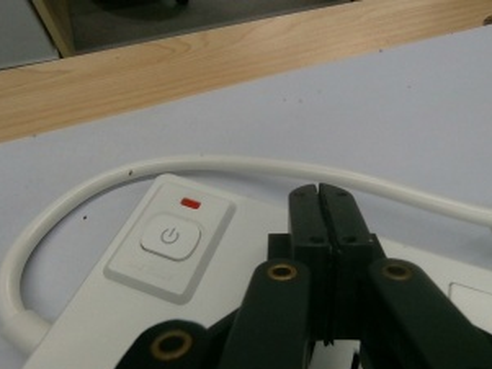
range to the small red indicator bar - 12 centimeters.
straight-line distance the white plastic power strip near 144,289 to the square white push button near 172,232 - 2 centimeters.
estimated depth of the square white push button near 172,232 - 11 centimeters.
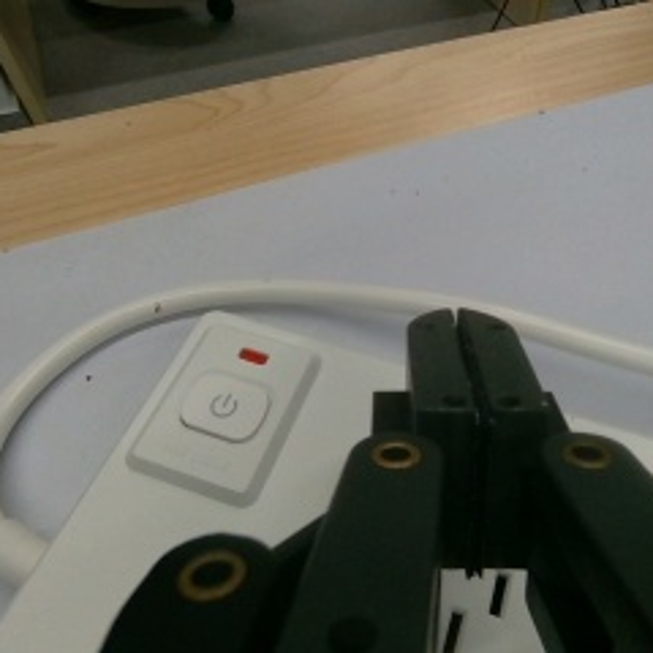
range to the small red indicator bar - 14 centimeters.
straight-line distance the white plastic power strip near 189,482 to the square white push button near 224,404 - 2 centimeters.
estimated depth of the square white push button near 224,404 - 13 centimeters.
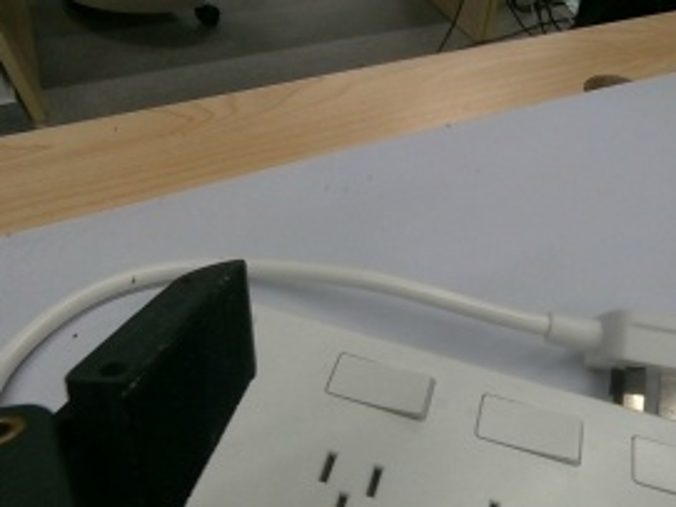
range to the white plastic power strip - 15 centimeters.
straight-line distance the square white push button near 370,383 to the white plastic power strip near 397,450 - 2 centimeters.
estimated depth of the square white push button near 370,383 - 16 centimeters.
